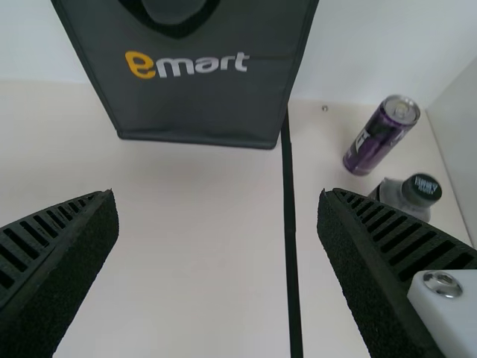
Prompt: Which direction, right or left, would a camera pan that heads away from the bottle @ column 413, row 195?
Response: left

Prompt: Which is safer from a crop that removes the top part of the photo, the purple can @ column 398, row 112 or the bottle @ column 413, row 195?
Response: the bottle

